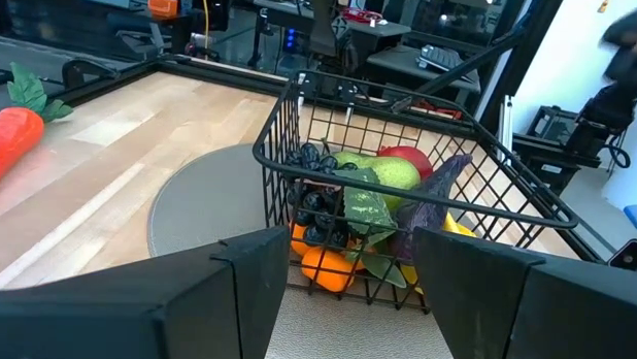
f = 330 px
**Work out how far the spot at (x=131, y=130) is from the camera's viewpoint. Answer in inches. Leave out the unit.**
19.7

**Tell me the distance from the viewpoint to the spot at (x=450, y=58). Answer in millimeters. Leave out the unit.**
1067

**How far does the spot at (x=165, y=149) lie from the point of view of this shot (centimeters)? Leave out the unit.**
47.3

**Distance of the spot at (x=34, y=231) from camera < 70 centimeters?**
Yep.

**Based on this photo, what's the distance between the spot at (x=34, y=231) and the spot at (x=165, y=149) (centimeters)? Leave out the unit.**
19.5

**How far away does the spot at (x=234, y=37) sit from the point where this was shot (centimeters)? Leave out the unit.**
299.5

